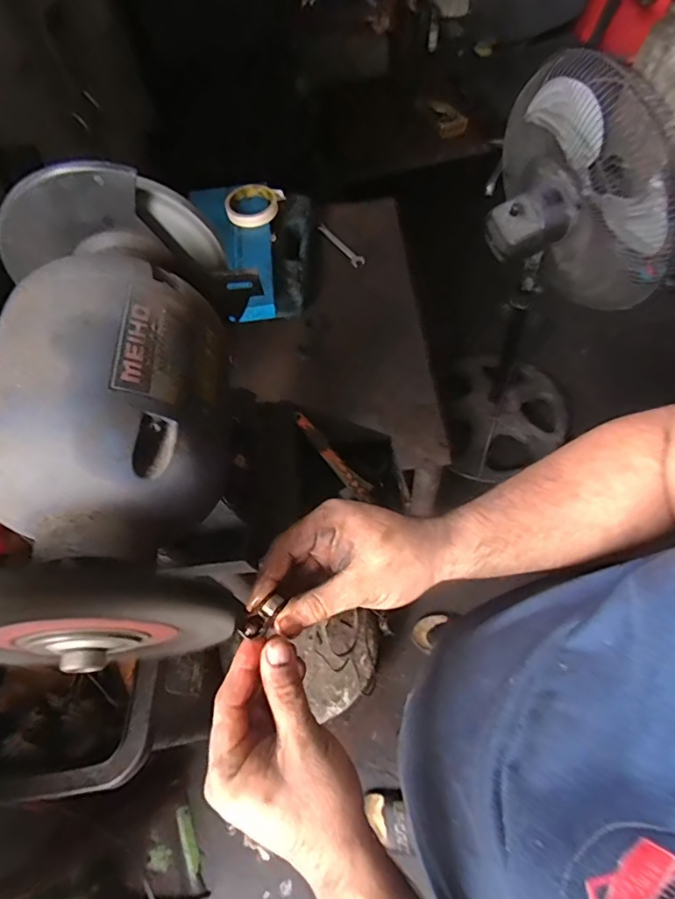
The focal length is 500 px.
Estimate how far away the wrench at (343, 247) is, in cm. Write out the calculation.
Opposite edges: (320, 223), (362, 266)
Physical size across the view ≈ 11.6 cm
Size in the image = √((362 − 320)² + (266 − 223)²) = 60 px
Distance = focal length × physical size ÷ size in the image = 500 × 11.6 ÷ 60 = 96.7 cm
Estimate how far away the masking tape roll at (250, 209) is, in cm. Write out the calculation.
Opposite edges: (225, 199), (285, 199)
Physical size across the view ≈ 10.8 cm
Size in the image = 285 − 225 = 60 px
Distance = focal length × physical size ÷ size in the image = 500 × 10.8 ÷ 60 = 90.0 cm
